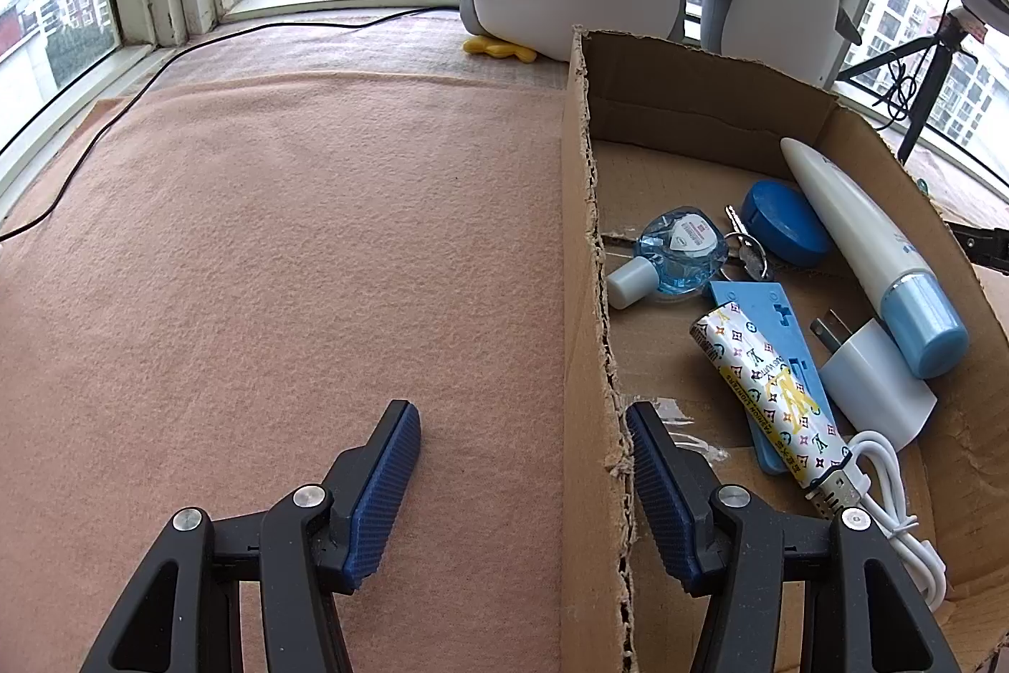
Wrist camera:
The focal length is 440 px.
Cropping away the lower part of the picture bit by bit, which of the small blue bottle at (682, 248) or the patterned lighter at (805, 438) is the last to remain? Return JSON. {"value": "the small blue bottle"}
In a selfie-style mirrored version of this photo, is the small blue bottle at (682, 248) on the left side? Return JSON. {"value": "yes"}
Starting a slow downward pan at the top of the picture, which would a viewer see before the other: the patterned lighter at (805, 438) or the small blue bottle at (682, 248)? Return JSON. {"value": "the small blue bottle"}
